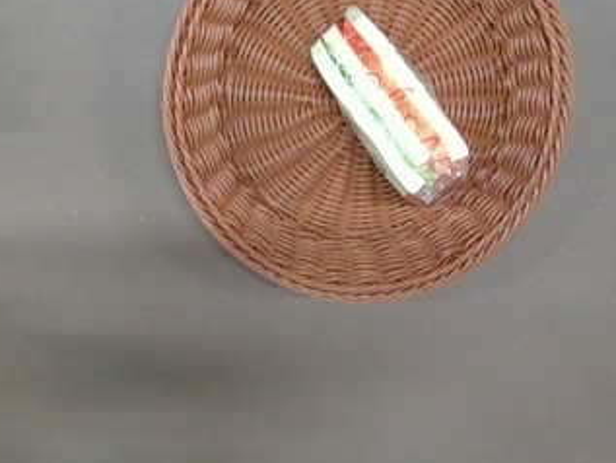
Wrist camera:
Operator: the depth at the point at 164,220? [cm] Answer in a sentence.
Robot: From the lens, the point at 164,220 is about 62.3 cm away.
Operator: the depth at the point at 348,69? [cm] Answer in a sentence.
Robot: From the lens, the point at 348,69 is about 54.3 cm away.
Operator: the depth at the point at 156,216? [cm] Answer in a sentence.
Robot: From the lens, the point at 156,216 is about 62.2 cm away.
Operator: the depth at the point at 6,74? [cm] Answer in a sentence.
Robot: From the lens, the point at 6,74 is about 59.4 cm away.
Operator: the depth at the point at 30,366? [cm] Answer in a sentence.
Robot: From the lens, the point at 30,366 is about 64.7 cm away.
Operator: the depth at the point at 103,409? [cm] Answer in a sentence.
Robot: From the lens, the point at 103,409 is about 65.8 cm away.
